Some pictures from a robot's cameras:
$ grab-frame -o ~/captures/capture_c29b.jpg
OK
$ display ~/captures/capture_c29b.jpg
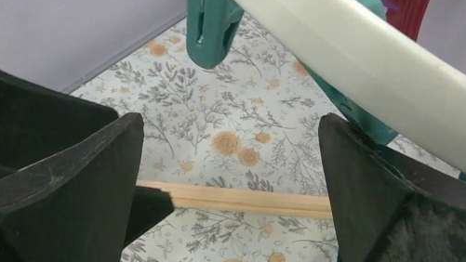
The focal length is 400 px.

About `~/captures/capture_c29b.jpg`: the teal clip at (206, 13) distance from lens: 11 cm
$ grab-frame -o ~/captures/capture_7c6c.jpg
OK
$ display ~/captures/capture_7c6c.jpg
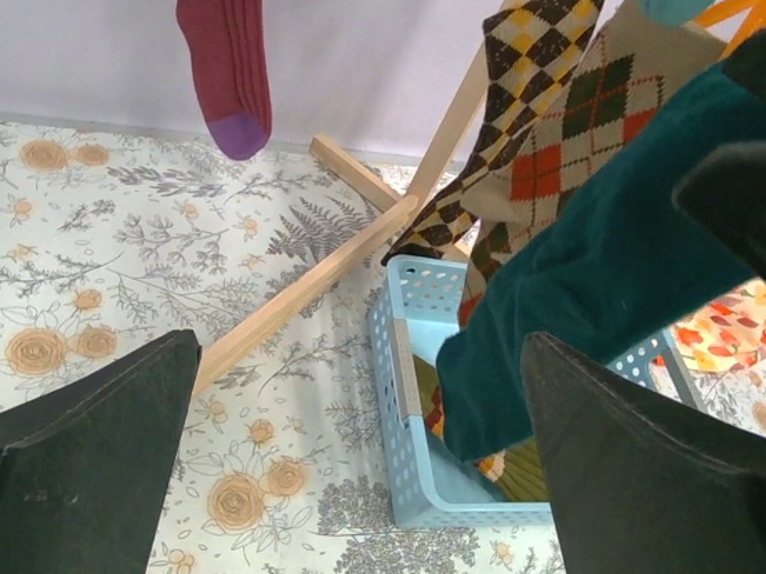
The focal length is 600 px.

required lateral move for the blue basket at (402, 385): right
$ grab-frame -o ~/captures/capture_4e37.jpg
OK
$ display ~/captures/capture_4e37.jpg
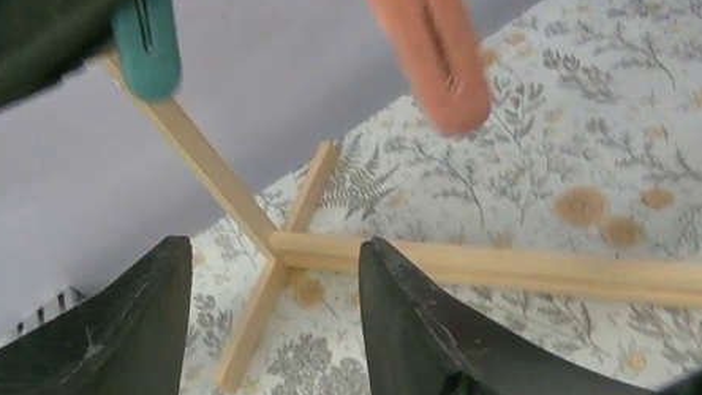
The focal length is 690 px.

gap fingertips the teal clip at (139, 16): 6 cm
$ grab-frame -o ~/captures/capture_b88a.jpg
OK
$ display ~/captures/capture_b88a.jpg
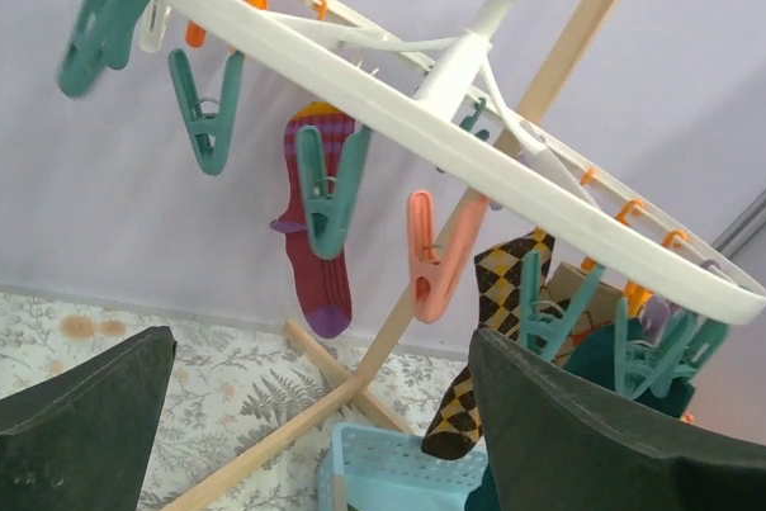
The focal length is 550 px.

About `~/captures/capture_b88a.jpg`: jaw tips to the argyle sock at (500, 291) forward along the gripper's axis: 23 cm
